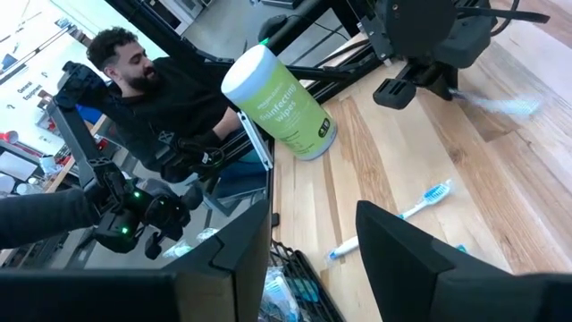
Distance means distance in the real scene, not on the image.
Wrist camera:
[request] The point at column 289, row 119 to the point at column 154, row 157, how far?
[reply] 47.3 cm.
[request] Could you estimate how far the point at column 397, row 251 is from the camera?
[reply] 7.4 cm.
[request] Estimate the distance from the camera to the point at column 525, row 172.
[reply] 31.7 cm.
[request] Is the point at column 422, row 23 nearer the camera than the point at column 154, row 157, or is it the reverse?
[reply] The point at column 422, row 23.
